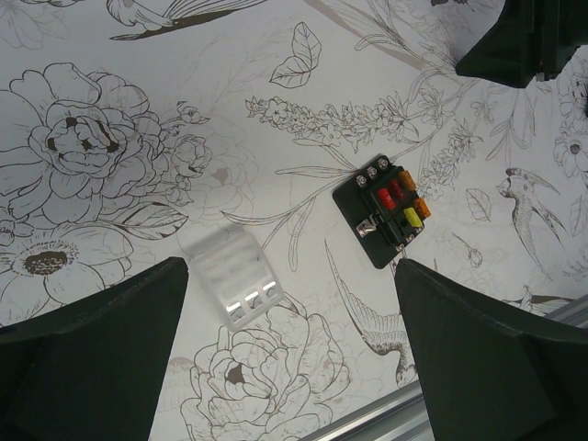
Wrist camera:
1. Tell me the distance from the viewpoint to the point at (357, 199).
Depth: 0.322 m.
2. Judging from the image, how far is the point at (192, 129) from the point at (357, 199)?
Somewhere around 0.152 m.
3. Looking at this photo, what's the depth of the point at (73, 84)?
The depth is 0.236 m.
4. Say the depth of the point at (364, 254).
I'd estimate 0.329 m.
5. Need the closer of the point at (567, 312) and the point at (192, 129) to the camera.
Should be the point at (192, 129).
6. What is the depth value of the point at (496, 97)?
Depth: 0.416 m.
7. How far back from the lens is the point at (491, 141)?
I'd say 0.409 m.
8. how far away is the point at (364, 254) from the point at (496, 97)
My estimate is 0.260 m.
